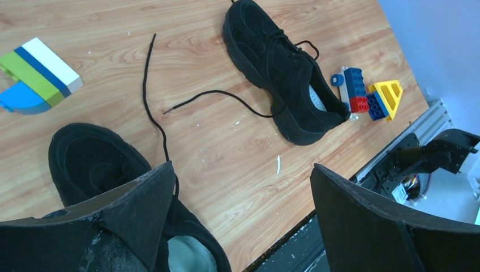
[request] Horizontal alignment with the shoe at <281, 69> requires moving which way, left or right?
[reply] right
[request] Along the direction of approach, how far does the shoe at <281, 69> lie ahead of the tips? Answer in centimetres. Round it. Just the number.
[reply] 25
